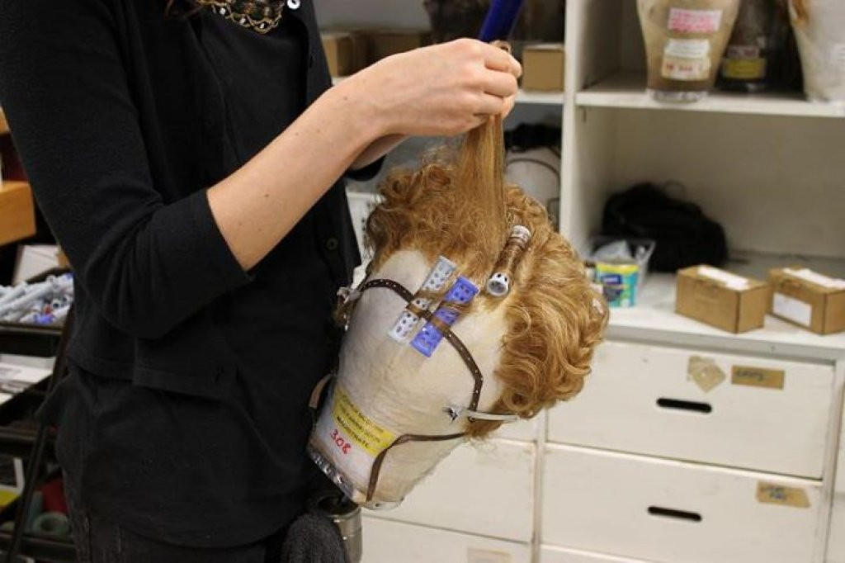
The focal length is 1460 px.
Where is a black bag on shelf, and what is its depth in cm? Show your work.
Pixel: (665, 227)
Endpoints: (607, 201), (727, 255)
Size in the image = √((727 - 607)² + (255 - 201)²) = 132 px
Actual size ≈ 22.8 cm
Depth = focal length · actual size / size in the image = 1460 · 22.8 / 132 = 252.2 cm
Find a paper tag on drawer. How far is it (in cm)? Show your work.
Pixel: (781, 495)
Endpoints: (757, 490), (809, 500)
Size in the image = √((809 - 757)² + (500 - 490)²) = 53 px
Actual size ≈ 8.0 cm
Depth = focal length · actual size / size in the image = 1460 · 8.0 / 53 = 220.4 cm
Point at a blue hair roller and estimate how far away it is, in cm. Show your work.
Pixel: (445, 315)
Endpoints: (419, 352), (469, 281)
Size in the image = √((469 - 419)² + (352 - 281)²) = 87 px
Actual size ≈ 7.9 cm
Depth = focal length · actual size / size in the image = 1460 · 7.9 / 87 = 132.6 cm
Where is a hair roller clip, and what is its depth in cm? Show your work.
Pixel: (422, 302)
Endpoints: (394, 340), (450, 260)
Size in the image = √((450 - 394)² + (340 - 260)²) = 98 px
Actual size ≈ 8.9 cm
Depth = focal length · actual size / size in the image = 1460 · 8.9 / 98 = 132.6 cm
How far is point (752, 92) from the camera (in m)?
2.281
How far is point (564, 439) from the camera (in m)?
2.349
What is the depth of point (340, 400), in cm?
139.4
